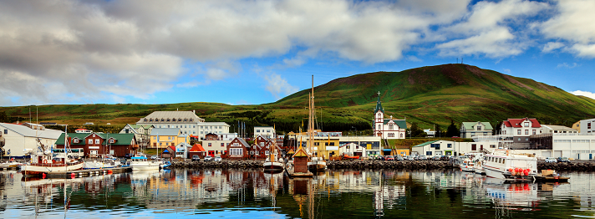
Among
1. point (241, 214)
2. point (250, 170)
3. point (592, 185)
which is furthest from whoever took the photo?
point (250, 170)

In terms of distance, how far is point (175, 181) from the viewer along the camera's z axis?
4662 cm

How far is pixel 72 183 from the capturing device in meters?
45.2

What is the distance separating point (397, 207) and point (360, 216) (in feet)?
15.6

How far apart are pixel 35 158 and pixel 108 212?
133ft

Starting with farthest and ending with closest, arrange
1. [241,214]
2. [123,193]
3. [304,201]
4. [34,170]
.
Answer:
[34,170] → [123,193] → [304,201] → [241,214]

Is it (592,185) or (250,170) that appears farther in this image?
(250,170)

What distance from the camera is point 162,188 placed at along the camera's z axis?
3941 cm

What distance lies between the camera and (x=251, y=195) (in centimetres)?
3406

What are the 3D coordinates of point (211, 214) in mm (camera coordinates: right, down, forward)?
(-5280, 6465, 24438)

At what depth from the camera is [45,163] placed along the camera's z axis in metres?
55.4

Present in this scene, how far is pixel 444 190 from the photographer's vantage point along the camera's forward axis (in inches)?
1471

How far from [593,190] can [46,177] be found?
63.9 meters

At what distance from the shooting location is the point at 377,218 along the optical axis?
2261 cm

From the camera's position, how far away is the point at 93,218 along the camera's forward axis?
22734mm

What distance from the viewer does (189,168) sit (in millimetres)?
74500

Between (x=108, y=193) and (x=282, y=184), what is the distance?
1699 cm

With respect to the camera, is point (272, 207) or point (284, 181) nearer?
point (272, 207)

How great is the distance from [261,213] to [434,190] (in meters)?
19.6

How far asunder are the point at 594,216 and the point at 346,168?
49.9 metres

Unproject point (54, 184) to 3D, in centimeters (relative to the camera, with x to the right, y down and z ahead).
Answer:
(-2683, 827, 4381)

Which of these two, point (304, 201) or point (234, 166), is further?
point (234, 166)

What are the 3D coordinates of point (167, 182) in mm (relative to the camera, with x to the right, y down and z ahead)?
(-14986, 8432, 45719)
